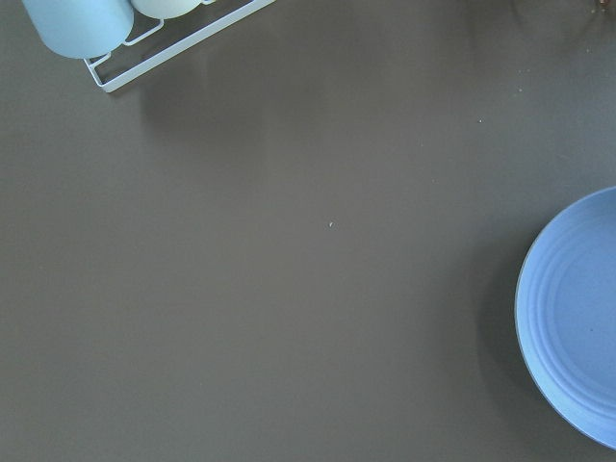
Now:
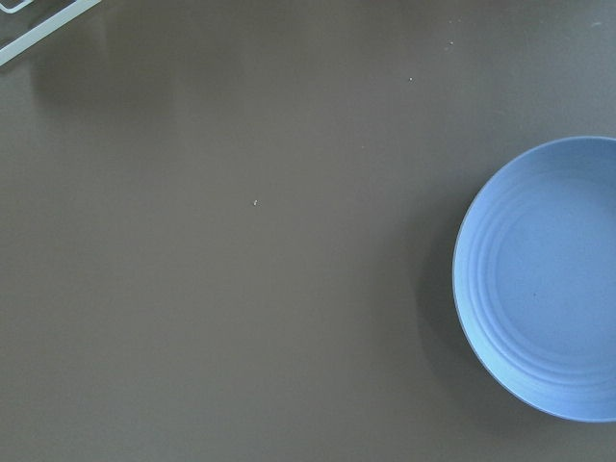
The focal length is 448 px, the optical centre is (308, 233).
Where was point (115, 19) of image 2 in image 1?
[217, 56]
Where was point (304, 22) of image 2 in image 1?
[384, 66]
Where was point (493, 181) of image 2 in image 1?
[556, 219]
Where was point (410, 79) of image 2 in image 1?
[480, 121]
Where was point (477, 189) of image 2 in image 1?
[540, 226]
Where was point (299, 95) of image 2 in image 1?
[376, 131]
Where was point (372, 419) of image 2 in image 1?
[429, 436]
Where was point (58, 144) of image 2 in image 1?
[158, 162]
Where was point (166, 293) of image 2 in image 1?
[244, 301]
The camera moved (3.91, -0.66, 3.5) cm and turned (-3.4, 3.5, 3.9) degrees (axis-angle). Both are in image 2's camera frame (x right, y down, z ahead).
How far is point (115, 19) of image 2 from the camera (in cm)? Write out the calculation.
Same point in image 1: (217, 56)
Lens distortion: small
Without the rotation = (217, 56) rotated by (3.4, -3.5, -3.9) degrees = (172, 29)
Shift in x = 172 − 115 = 57 px
Pixels from centre = 172 − 308 = -136 px
Depth = (focal length × move right − pixels from centre × move ahead) / shift = (448 × 3.91 − (-136) × 3.5) / 57 = (1751.68 − (-476)) / 57 = 2227.68 / 57 = 39.1 cm
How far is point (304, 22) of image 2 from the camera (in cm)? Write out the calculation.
Same point in image 1: (384, 66)
Lens distortion: small
Without the rotation = (384, 66) rotated by (3.4, -3.5, -3.9) degrees = (345, 32)
Shift in x = 345 − 304 = 41 px
Pixels from centre = 345 − 308 = 37 px
Depth = (focal length × move right − pixels from centre × move ahead) / shift = (448 × 3.91 − 37 × 3.5) / 41 = (1751.68 − 129.5) / 41 = 1622.18 / 41 = 39.6 cm
